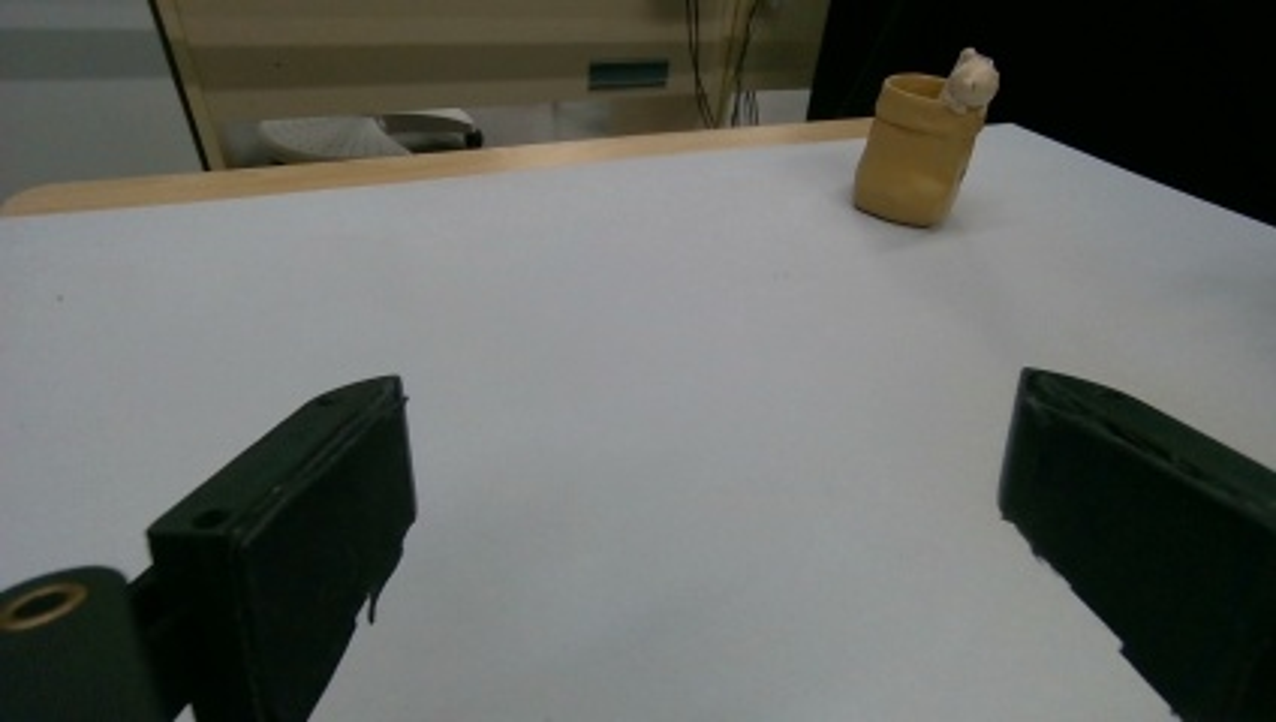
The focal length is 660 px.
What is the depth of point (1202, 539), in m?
0.06
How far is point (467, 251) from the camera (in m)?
0.35
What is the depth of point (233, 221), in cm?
35.0
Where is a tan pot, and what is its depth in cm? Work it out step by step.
Location: (919, 145)
Edges: (870, 134), (964, 165)
Size in pixels = sqrt((964 - 870)^2 + (165 - 134)^2) = 99 px
True size: about 6.1 cm
Depth = focal length * true size / size in pixels = 660 * 6.1 / 99 = 40.7 cm
